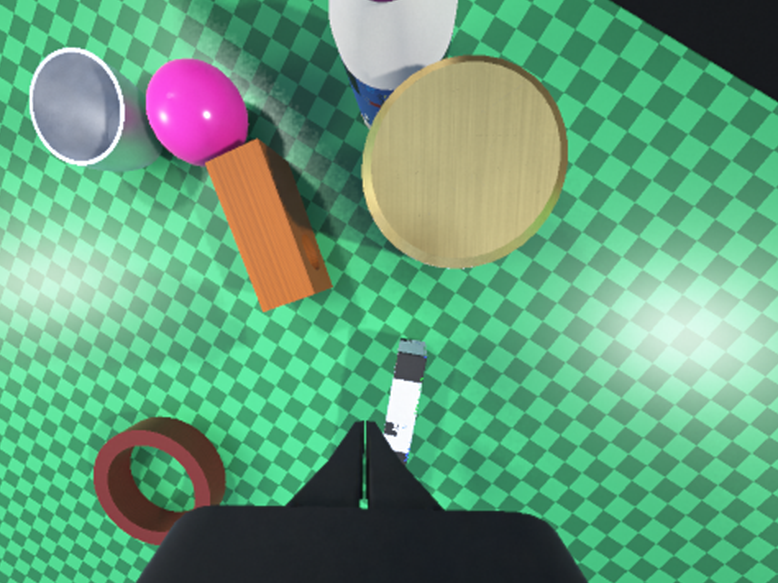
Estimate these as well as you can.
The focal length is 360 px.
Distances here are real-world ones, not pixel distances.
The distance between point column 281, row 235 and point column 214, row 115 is 7.5 centimeters.
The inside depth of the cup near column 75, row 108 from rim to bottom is 4.5 centimeters.
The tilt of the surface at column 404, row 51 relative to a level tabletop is 64 deg.
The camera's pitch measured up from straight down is 6 deg.
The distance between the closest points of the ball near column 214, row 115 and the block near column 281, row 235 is 0.7 centimeters.
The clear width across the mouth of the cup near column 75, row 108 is 5.8 centimeters.
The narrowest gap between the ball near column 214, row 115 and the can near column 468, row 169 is 9.1 centimeters.
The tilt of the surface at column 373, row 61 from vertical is 26 deg.
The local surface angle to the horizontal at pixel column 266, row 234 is 0 deg.
